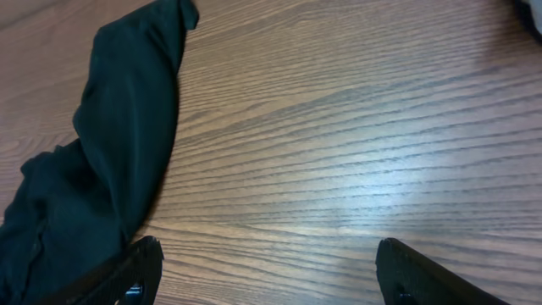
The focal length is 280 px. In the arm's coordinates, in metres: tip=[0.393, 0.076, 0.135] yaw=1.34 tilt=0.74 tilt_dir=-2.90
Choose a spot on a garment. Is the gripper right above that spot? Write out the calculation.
Garment: at (76, 212)
Going straight down, the gripper lands at: (335, 229)
Gap right in the picture: about -0.273 m
Gap up in the picture: about 0.010 m
Picture right, in the arm's axes = (cos(yaw), sin(yaw)) = (cos(1.34), sin(1.34)) = (0.229, 0.973)
Picture up, in the arm's axes = (-sin(yaw), cos(yaw)) = (-0.973, 0.229)
Move = gap right * picture right + gap up * picture up = -0.273 * (0.229, 0.973) + 0.010 * (-0.973, 0.229) = (-0.072, -0.263) m
Target = tip + move = (0.393, 0.076) + (-0.072, -0.263) = (0.321, -0.187) m
Length of the move = sqrt((-0.072)^2 + (-0.263)^2) = 0.273 m
Lined up (within 0.02 m)? 0.273 >= 0.02, so no
